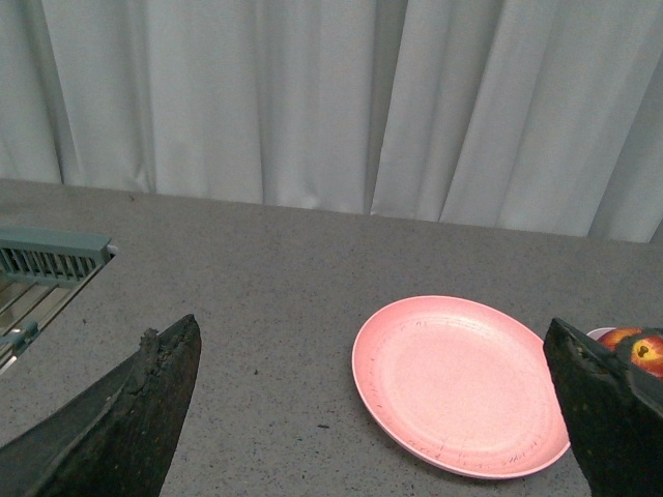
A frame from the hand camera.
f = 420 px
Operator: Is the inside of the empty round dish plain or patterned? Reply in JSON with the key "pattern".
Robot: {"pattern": "plain"}
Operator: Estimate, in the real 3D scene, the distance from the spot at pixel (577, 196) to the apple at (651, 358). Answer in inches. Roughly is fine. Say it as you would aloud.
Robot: fifteen inches
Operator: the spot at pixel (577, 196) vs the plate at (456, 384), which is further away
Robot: the spot at pixel (577, 196)
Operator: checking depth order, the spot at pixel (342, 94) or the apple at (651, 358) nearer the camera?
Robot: the apple at (651, 358)
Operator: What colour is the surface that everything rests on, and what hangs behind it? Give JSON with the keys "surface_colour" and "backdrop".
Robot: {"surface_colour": "dark grey", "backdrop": "curtain"}
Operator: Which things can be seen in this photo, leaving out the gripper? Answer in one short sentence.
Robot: There is a pink plate, some red and yellow fruit in a dish, a grey-green rack and a pale curtain on view.
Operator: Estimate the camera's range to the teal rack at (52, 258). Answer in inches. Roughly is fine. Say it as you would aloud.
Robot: twenty-five inches
